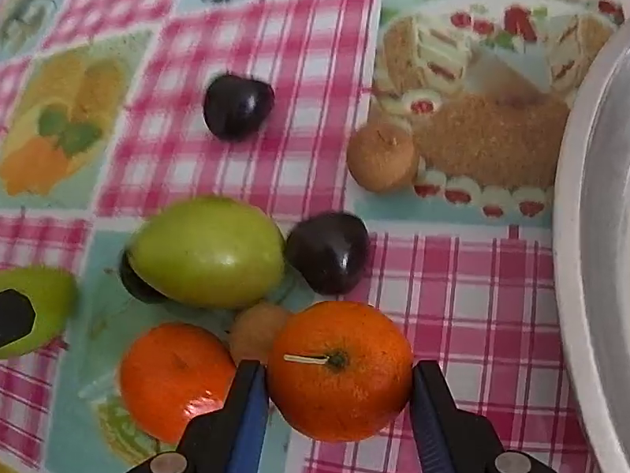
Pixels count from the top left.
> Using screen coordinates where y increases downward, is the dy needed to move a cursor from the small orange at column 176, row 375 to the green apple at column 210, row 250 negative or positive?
Negative
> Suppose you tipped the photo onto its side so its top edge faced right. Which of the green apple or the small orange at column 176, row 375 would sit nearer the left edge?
The small orange
